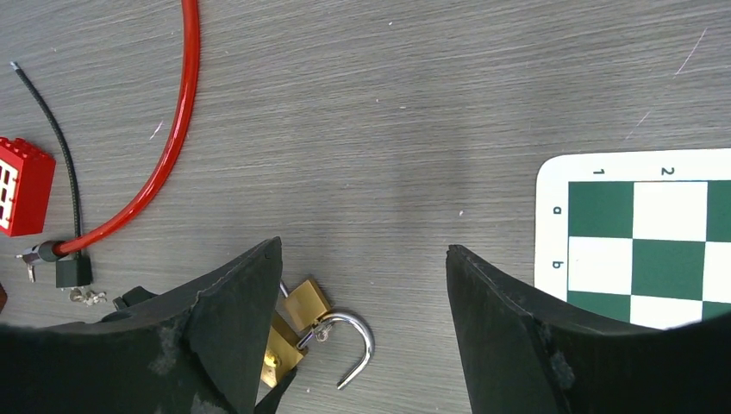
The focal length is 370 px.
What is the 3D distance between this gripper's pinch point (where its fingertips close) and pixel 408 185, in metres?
0.15

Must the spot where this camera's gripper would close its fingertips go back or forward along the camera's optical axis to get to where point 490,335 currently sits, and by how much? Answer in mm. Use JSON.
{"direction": "back", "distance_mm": 55}

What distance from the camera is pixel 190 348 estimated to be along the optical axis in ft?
0.25

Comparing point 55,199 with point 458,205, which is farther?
point 55,199

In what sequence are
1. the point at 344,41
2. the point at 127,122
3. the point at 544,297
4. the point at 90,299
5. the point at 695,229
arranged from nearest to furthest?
1. the point at 544,297
2. the point at 695,229
3. the point at 344,41
4. the point at 127,122
5. the point at 90,299

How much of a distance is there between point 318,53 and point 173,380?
0.939 ft

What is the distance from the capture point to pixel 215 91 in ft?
1.13

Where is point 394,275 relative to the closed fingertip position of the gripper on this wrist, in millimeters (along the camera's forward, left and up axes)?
(150, -25, -37)

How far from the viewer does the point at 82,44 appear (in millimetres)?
403

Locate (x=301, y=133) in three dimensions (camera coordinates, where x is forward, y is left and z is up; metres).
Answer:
(0.318, 0.057, 0.064)

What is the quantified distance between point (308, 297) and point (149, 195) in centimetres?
20.2

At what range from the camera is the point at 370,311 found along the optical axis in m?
0.31

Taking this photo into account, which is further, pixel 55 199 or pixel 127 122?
pixel 55 199

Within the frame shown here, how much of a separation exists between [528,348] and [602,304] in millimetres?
219

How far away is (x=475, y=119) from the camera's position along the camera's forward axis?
0.27m

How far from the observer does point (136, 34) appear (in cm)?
37.4

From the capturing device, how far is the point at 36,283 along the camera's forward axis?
1.535 ft

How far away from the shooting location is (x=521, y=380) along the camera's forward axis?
76 millimetres

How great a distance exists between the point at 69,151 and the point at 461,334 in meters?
0.49

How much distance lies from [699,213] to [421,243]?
176 mm

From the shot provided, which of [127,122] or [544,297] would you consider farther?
[127,122]

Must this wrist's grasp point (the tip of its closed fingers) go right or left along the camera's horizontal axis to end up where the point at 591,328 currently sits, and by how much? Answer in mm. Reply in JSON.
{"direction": "right", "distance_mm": 43}

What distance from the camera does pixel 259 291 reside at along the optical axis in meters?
0.12

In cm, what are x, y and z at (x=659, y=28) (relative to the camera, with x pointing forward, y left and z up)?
(22.6, -17.9, 11.0)

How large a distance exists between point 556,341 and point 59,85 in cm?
55.0

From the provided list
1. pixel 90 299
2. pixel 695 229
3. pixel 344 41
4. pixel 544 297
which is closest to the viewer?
pixel 544 297

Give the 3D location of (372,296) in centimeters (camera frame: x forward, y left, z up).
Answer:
(30.8, -0.4, -7.3)
